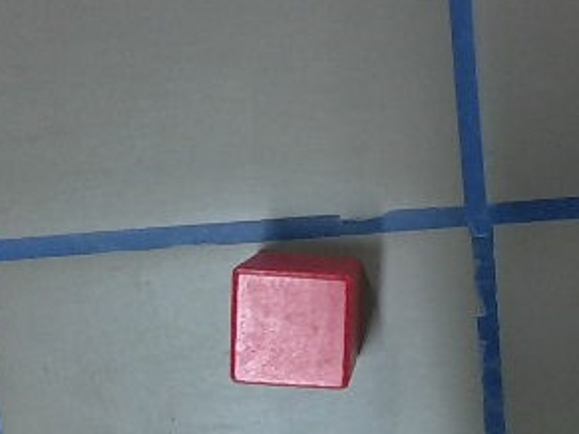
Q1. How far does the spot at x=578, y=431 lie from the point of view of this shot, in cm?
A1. about 41.2 cm

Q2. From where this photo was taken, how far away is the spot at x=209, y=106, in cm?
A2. about 42.6 cm

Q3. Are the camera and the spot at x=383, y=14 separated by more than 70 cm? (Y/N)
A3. N

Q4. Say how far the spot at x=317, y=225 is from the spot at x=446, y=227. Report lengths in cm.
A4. about 5.9 cm

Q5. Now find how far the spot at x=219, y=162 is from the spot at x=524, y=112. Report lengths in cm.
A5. about 13.8 cm

